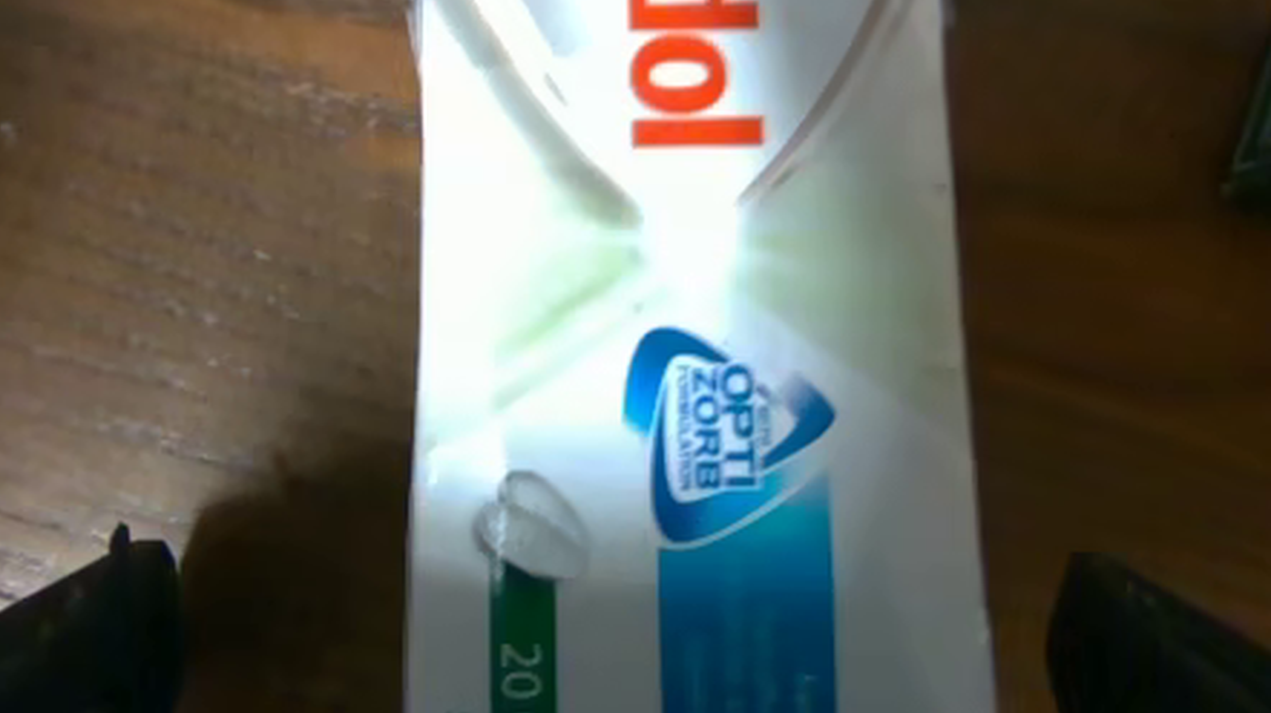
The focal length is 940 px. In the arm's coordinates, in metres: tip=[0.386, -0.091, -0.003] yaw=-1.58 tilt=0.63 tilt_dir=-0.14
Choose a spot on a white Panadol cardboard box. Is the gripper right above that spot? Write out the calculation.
White Panadol cardboard box: at (700, 642)
Spot straight below the gripper: (610, 626)
Offset right in the picture ≈ 0.006 m
Offset up in the picture ≈ 0.002 m
Picture right, in the arm's axes = (cos(yaw), sin(yaw)) = (cos(-1.58), sin(-1.58)) = (-0.009, -1.000)
Picture up, in the arm's axes = (-sin(yaw), cos(yaw)) = (1.000, -0.009)
Move = offset right × picture right + offset up × picture up = 0.006 × (-0.009, -1.000) + 0.002 × (1.000, -0.009) = (0.002, -0.006) m
Goal = tip + move = (0.386, -0.091) + (0.002, -0.006) = (0.388, -0.097) m
Distance to move = √(0.002² + (-0.006)²) = 0.006 m
Lined up (within 0.02 m)? 0.006 < 0.02, so yes
